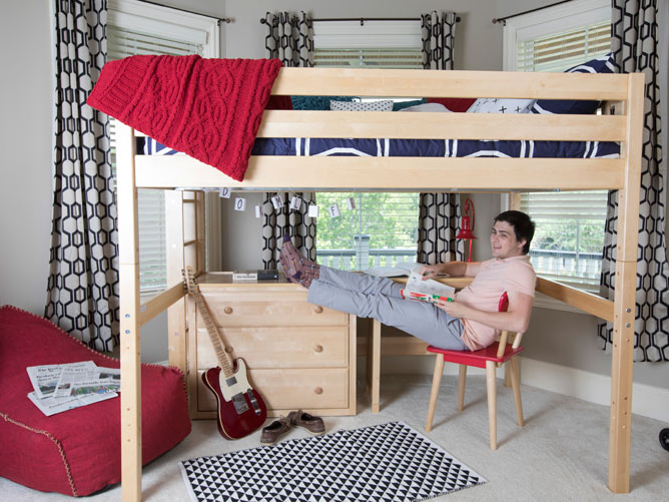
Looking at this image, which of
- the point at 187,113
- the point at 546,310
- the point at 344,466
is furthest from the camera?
the point at 546,310

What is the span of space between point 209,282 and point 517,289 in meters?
1.63

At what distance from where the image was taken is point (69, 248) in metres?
2.96

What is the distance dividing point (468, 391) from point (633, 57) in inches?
84.8

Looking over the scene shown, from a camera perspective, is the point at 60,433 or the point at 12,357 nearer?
the point at 60,433

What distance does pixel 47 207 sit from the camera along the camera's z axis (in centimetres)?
305

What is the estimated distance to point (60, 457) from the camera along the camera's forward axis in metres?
2.05

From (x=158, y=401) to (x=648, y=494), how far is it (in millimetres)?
2110

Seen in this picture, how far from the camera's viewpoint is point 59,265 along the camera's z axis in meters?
2.99

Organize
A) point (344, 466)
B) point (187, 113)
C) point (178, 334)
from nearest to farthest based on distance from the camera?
point (187, 113), point (344, 466), point (178, 334)

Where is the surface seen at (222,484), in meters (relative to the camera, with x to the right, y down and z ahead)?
(-0.46, 0.96, 2.20)

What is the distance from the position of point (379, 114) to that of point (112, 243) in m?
1.93

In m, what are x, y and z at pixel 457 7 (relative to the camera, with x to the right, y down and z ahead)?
(0.83, -1.65, 3.57)

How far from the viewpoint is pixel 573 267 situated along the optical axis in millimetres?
3316

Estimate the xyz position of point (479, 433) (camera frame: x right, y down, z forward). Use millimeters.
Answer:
(745, 937, 2707)

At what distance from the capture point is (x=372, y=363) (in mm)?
3072

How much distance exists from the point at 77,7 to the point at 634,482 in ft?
11.9

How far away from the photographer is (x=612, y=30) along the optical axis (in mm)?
2888

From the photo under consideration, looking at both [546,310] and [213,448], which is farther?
[546,310]

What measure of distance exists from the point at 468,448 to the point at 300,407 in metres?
0.91

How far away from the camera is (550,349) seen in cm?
342

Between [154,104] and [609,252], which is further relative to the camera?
[609,252]

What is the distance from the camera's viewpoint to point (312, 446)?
2537 mm
